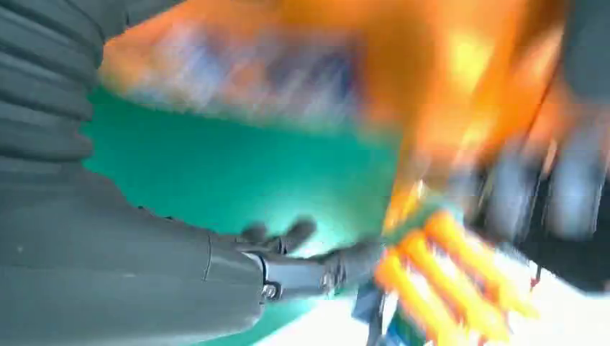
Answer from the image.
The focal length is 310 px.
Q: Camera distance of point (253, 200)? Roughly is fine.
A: 16 inches.
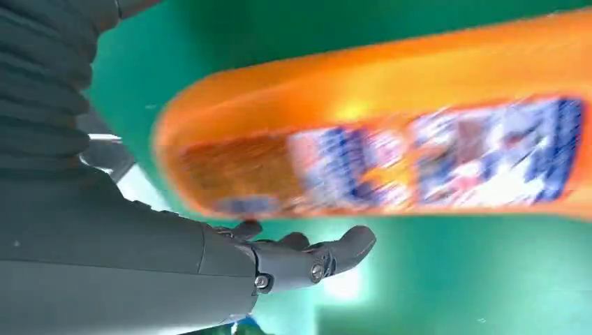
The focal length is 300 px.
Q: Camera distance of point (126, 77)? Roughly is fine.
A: 8 inches.
